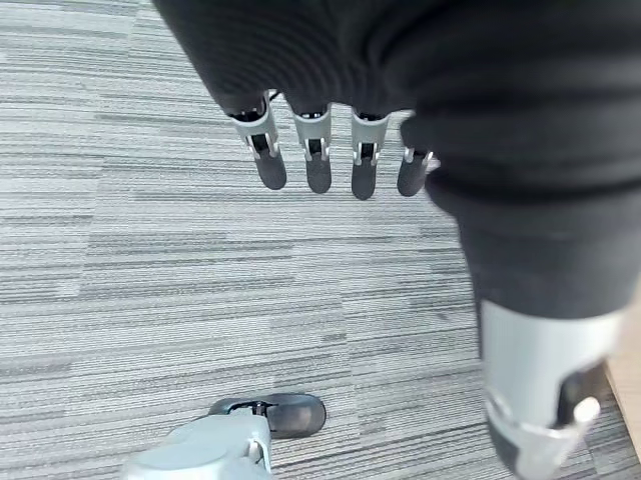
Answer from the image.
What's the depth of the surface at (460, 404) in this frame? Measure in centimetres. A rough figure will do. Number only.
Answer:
51
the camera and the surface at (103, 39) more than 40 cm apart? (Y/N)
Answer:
Y
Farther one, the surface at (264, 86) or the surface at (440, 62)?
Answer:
surface at (264, 86)
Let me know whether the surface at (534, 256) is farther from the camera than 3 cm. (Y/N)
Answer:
Y
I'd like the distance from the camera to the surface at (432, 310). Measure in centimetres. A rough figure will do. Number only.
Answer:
57
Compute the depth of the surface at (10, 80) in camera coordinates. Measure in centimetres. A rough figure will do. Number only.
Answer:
60
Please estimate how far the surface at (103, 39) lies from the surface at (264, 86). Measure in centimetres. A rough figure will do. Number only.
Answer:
88
